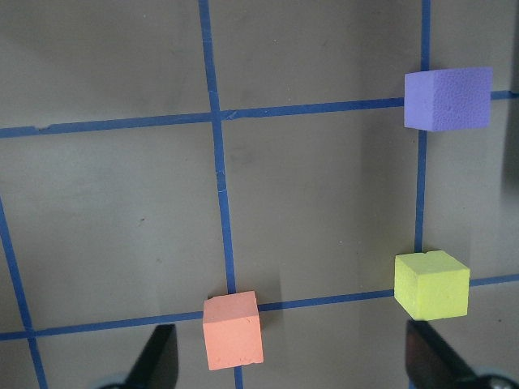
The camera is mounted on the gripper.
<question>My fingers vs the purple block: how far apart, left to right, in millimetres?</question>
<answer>Right 171 millimetres</answer>
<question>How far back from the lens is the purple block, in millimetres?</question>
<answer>367 millimetres</answer>
